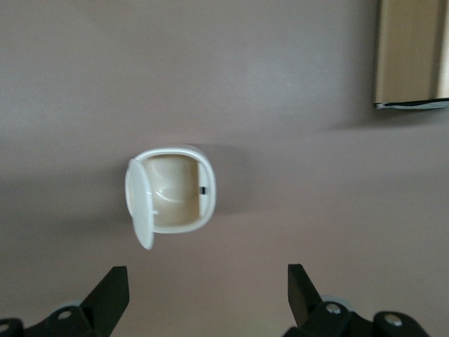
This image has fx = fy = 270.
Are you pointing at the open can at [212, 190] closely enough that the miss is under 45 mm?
yes
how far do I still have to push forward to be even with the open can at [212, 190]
Roughly 0.253 m ahead of the tips.
